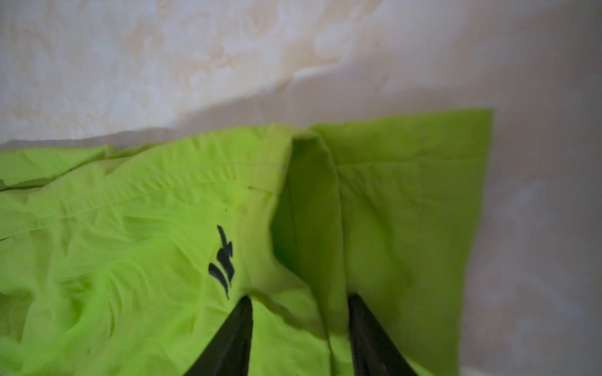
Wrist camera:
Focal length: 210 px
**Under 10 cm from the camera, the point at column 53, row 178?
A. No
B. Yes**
A

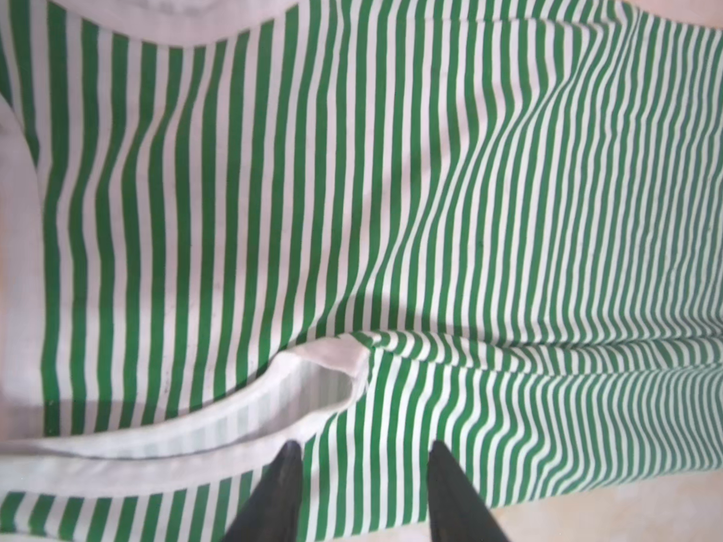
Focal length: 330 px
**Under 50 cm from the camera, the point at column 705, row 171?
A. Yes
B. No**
A

